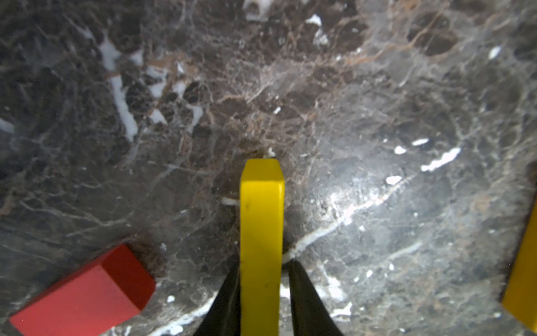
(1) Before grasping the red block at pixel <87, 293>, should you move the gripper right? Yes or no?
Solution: No
